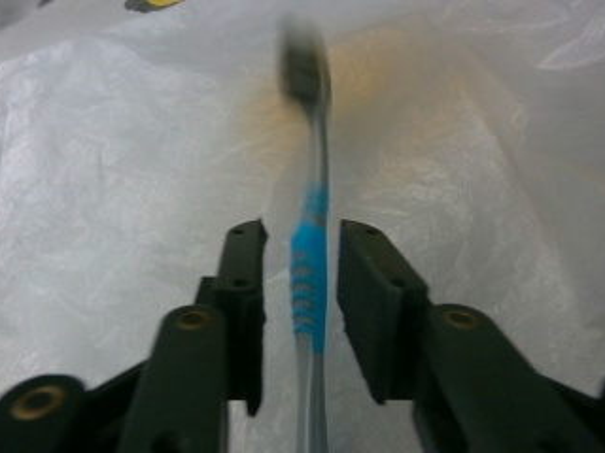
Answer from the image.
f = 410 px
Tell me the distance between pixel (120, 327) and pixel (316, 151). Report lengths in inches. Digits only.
4.0
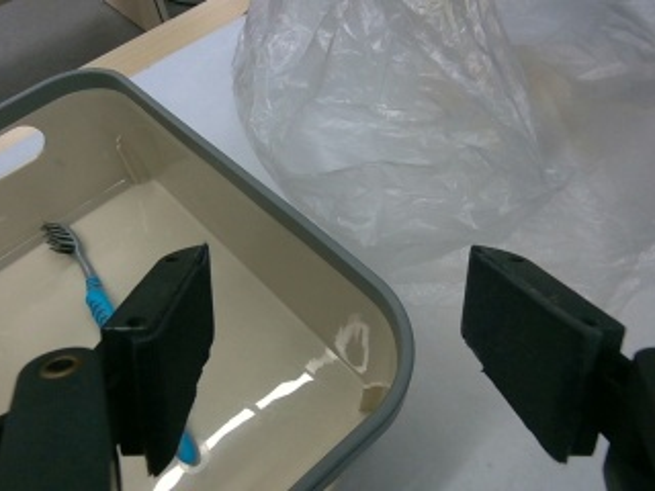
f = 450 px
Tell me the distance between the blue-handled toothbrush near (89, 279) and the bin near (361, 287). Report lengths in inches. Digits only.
7.1
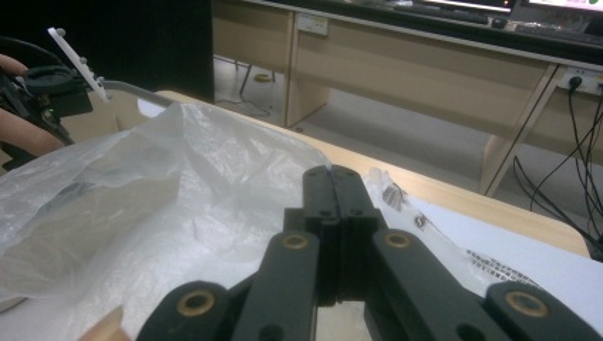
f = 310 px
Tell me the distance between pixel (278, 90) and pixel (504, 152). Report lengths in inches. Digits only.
64.1
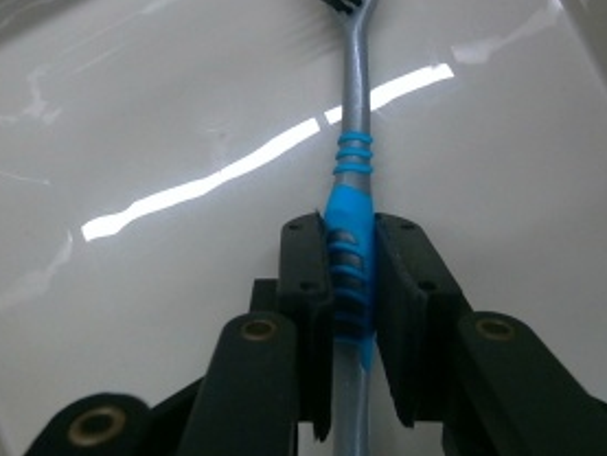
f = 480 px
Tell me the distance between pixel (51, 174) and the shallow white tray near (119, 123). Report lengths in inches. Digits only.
0.9
